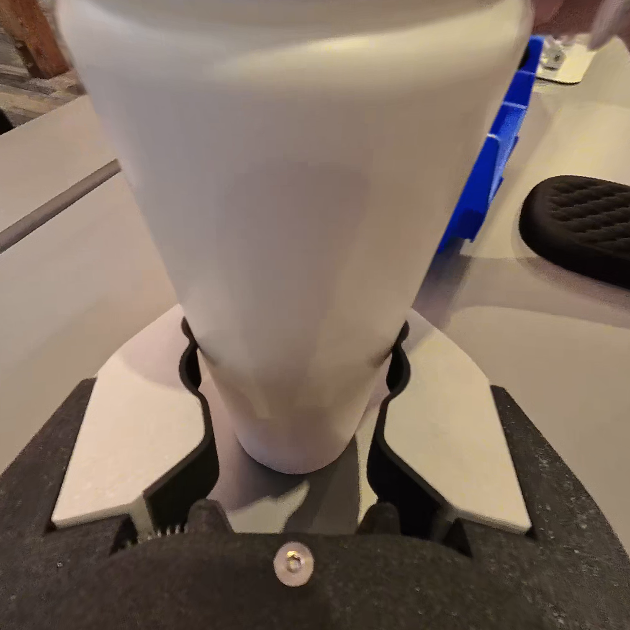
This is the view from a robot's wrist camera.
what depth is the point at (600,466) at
19.2 cm

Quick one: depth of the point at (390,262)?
6.7 cm

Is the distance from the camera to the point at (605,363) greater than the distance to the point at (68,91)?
no

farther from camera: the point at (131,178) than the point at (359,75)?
yes

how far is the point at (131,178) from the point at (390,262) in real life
5.1 cm

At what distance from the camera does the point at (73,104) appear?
43.6 cm

